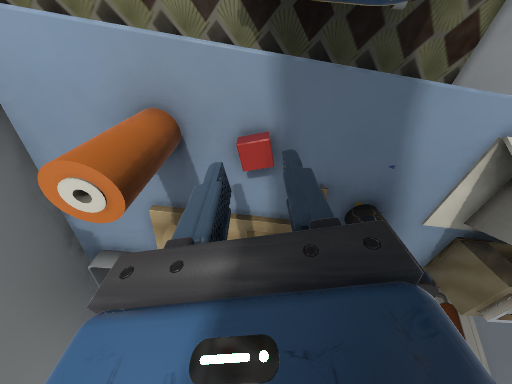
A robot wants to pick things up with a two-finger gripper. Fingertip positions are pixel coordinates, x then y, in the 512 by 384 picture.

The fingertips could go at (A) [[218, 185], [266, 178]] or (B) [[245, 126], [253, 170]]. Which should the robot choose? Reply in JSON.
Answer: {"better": "B", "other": "misses"}

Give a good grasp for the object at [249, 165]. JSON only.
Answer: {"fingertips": [[229, 153], [283, 144]]}

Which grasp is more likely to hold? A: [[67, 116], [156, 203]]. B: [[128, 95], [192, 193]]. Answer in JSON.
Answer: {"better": "A", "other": "slips"}

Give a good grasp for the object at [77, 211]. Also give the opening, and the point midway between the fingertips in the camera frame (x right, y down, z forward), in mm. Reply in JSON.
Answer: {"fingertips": [[64, 126], [155, 199]], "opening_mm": 63, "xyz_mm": [-89, -16, 126]}

